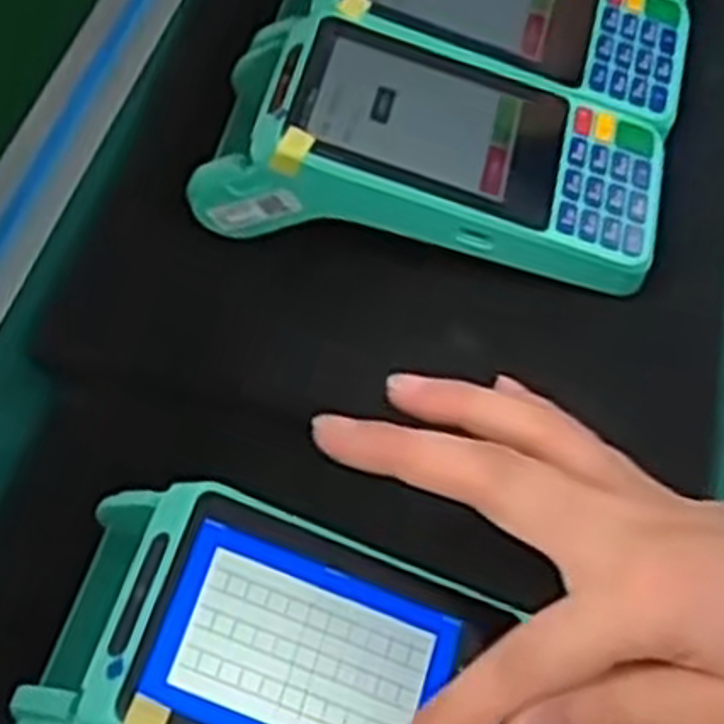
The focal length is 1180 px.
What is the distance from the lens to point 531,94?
0.455m

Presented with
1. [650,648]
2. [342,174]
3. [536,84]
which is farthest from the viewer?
[536,84]

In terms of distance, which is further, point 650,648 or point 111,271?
point 111,271

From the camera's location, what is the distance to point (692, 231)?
0.459m

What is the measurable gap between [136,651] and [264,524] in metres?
0.051

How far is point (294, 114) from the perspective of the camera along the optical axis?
0.420 m

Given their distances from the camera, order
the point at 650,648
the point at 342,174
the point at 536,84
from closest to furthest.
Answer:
the point at 650,648 < the point at 342,174 < the point at 536,84

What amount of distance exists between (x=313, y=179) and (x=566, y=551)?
0.552 ft

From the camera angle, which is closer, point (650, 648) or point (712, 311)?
point (650, 648)

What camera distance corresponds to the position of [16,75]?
4.770ft

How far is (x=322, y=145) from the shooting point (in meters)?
0.415

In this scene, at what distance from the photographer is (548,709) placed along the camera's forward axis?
0.308m

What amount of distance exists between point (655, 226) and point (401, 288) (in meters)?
0.094

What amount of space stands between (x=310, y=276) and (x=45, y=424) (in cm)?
11.7

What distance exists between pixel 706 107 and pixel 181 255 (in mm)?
222

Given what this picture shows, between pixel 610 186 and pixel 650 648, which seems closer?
pixel 650 648

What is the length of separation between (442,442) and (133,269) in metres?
0.188

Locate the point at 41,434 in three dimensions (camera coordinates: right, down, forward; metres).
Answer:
(-0.123, 0.028, 0.448)

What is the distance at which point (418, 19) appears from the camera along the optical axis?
18.03 inches

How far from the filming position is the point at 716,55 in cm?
50.1

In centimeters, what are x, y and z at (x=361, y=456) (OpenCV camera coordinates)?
(-0.1, 2.6, 32.7)

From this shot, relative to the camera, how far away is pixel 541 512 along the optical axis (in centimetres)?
32.1

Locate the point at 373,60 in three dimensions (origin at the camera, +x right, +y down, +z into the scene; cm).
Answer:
(0.4, -11.4, 44.2)
